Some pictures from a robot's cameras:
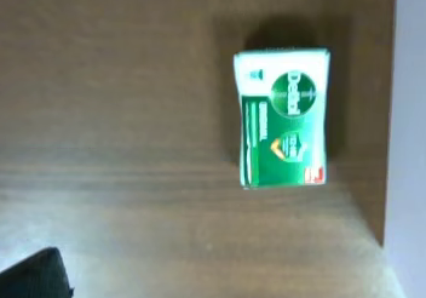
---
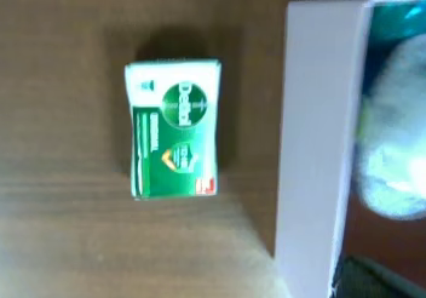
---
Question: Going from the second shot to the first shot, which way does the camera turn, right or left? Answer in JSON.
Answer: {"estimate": "left"}

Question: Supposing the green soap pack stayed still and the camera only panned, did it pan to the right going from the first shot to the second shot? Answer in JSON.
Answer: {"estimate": "yes"}

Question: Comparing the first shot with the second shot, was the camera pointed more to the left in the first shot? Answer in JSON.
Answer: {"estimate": "yes"}

